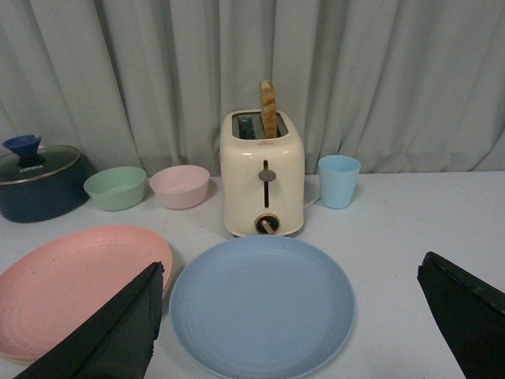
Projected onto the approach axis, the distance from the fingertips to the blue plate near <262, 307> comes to 0.198 m.
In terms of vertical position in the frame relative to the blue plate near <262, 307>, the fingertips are further up.
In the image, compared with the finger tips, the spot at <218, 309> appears lower.
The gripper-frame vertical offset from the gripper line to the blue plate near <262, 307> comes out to 0.257 m down.
